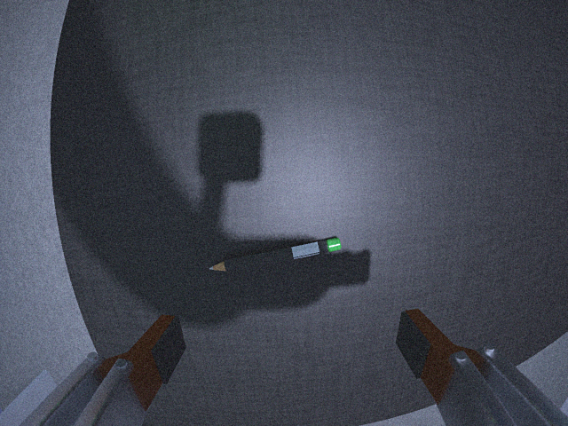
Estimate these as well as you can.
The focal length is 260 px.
what is distance of the pencil at (279, 256) to the camera
Answer in millimetres. 193 mm.
Relative to the camera, is the point at (61, 361) nearer than the point at (65, 127)? No.
Distance, the point at (61, 317) to the pencil at (279, 256) (millimetres)? 1671 mm.
Determine whether the point at (105, 67) or the point at (12, 224) is closer to the camera. The point at (105, 67).
